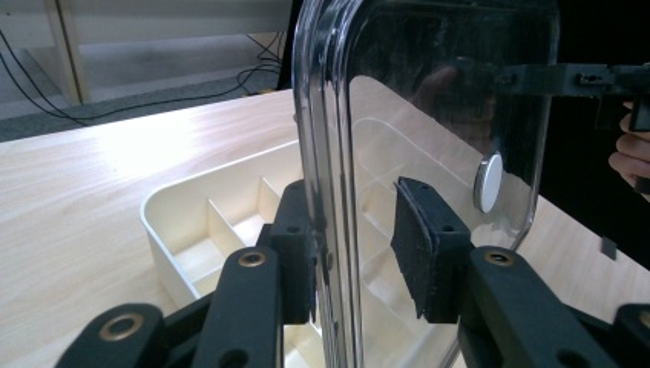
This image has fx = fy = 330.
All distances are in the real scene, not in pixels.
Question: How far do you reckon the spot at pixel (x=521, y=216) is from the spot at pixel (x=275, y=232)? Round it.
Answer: Estimated: 27 cm.

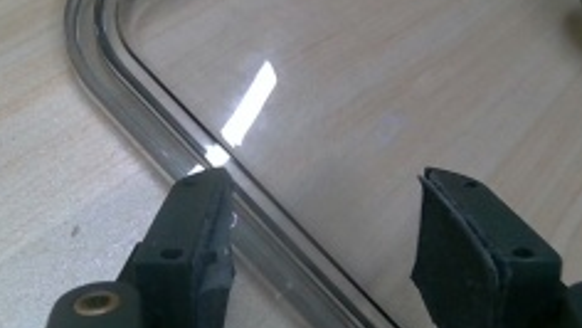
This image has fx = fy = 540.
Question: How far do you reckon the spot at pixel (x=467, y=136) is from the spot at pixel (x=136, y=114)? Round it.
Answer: Estimated: 9 cm.

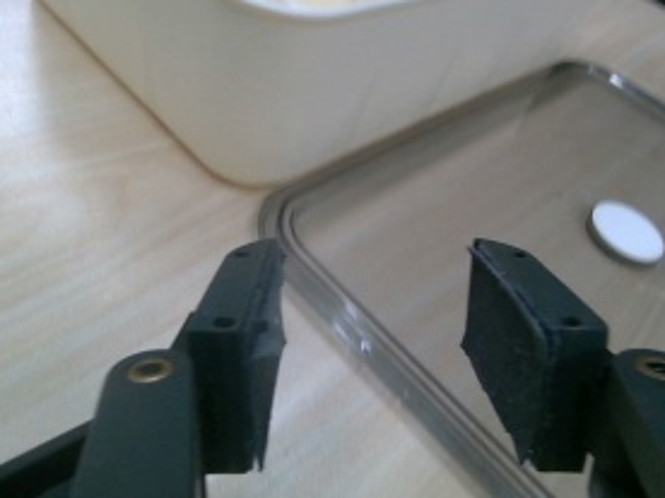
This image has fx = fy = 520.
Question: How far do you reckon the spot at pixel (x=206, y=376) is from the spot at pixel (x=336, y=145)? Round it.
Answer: Estimated: 15 cm.

